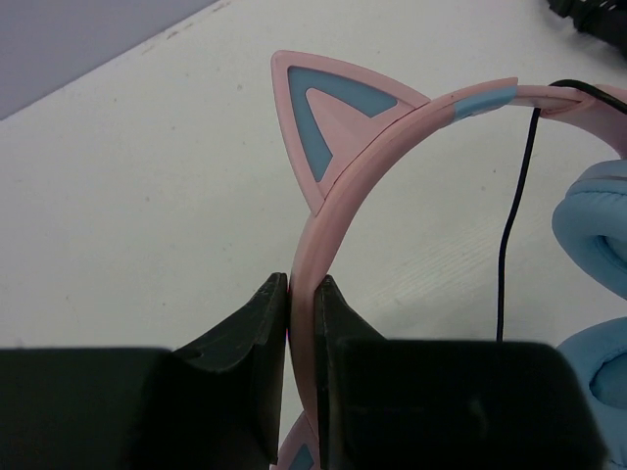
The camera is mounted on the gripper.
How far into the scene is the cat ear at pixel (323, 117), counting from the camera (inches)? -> 4.7 in
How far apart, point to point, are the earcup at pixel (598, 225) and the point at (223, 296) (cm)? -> 33.0 cm
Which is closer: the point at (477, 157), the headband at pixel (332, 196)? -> the headband at pixel (332, 196)
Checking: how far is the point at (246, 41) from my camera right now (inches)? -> 20.0 in
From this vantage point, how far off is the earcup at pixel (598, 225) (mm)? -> 158 mm
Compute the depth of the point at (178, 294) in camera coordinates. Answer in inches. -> 16.2 in
